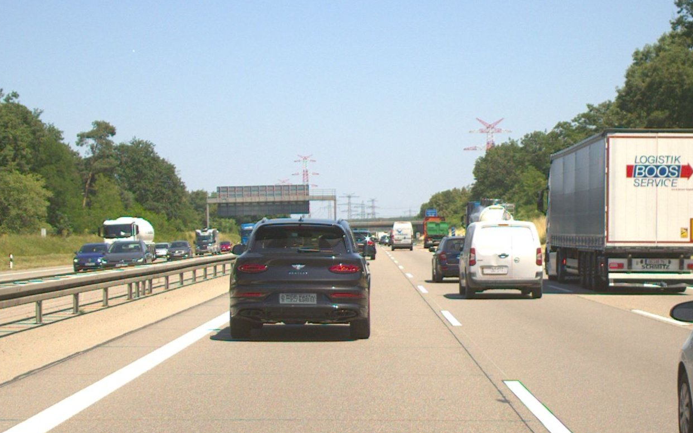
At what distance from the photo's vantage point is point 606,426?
49.6ft

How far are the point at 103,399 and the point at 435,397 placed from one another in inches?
120

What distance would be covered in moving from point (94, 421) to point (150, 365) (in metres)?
6.42

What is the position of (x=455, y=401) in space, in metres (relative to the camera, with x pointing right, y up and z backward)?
(0.99, -1.67, -17.33)

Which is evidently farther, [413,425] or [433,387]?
[433,387]

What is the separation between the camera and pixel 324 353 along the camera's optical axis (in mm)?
24191

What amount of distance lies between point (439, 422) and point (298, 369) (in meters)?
5.92

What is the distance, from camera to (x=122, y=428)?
14801 millimetres

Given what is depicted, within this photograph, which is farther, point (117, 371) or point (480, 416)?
point (117, 371)

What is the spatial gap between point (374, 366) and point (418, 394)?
373 cm

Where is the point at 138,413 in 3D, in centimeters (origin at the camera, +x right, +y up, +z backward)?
(-174, -164, -1597)

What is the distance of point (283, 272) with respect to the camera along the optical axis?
24447mm

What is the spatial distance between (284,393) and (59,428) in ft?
12.2

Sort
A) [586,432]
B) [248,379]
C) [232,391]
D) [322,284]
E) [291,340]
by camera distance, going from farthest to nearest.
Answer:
1. [291,340]
2. [322,284]
3. [248,379]
4. [232,391]
5. [586,432]

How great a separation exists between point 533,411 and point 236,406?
2.57m

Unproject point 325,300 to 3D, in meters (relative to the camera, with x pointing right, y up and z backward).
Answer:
(-0.27, -1.07, -24.29)

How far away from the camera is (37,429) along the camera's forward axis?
14675mm

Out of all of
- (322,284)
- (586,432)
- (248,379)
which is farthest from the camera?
(322,284)

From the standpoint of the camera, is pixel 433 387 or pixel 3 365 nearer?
pixel 433 387

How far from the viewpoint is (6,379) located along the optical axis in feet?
65.0

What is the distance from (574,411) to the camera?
16.3 m

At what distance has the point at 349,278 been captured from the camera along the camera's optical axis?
24.6 m

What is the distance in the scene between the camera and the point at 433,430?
14.8 metres
